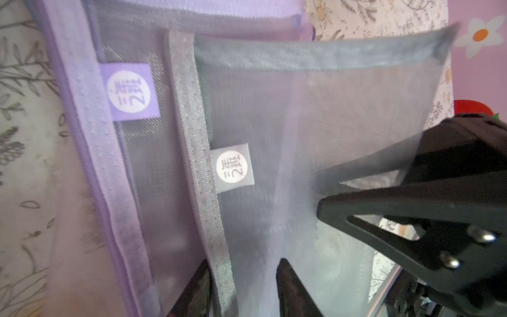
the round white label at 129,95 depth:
7.8 cm
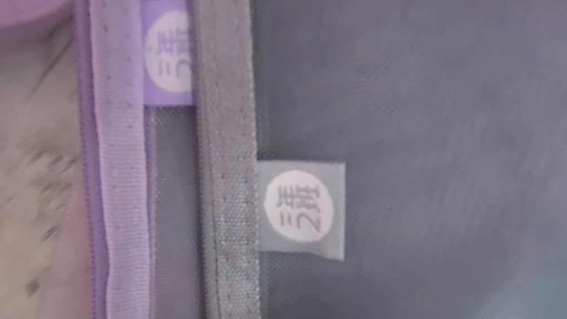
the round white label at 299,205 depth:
8.5 cm
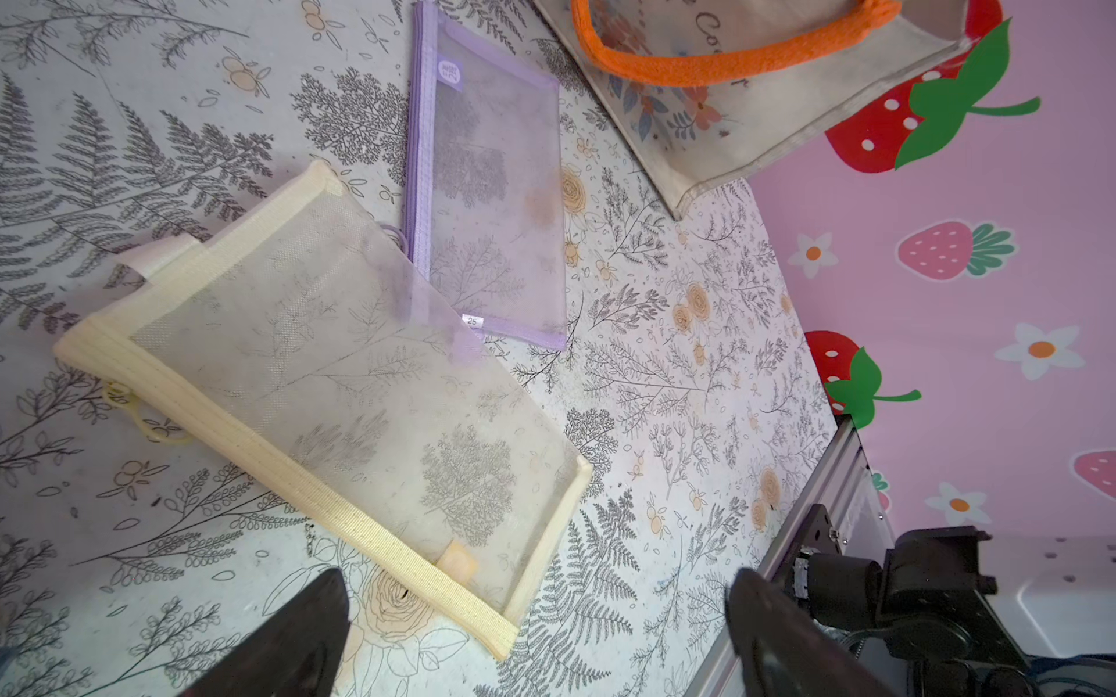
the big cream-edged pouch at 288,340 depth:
18.3 cm
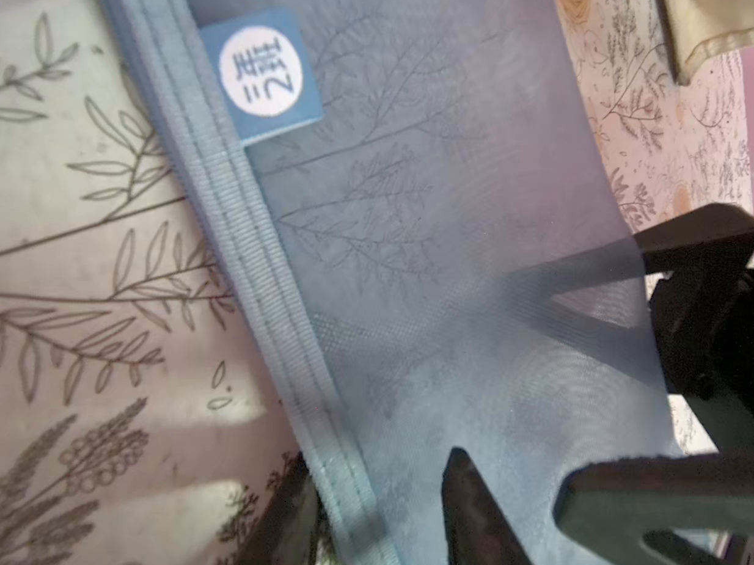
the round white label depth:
8.5 cm
